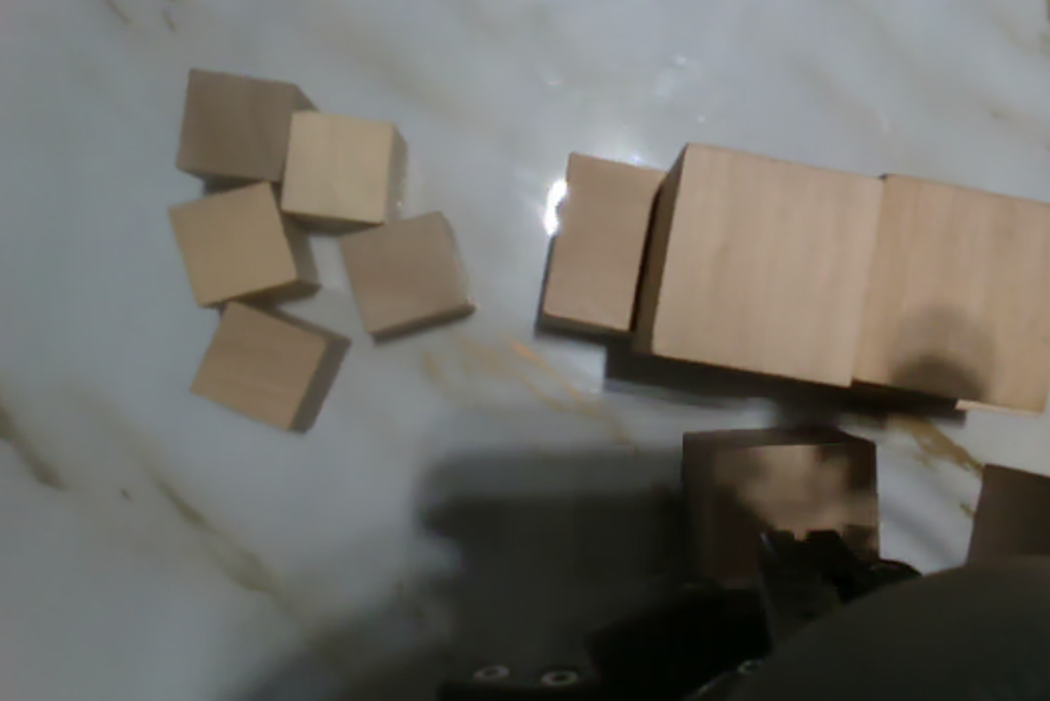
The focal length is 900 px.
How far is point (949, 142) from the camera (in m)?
0.315
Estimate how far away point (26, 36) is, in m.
0.279
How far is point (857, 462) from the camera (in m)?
0.262
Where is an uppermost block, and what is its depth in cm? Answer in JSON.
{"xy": [232, 144], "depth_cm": 25.9}
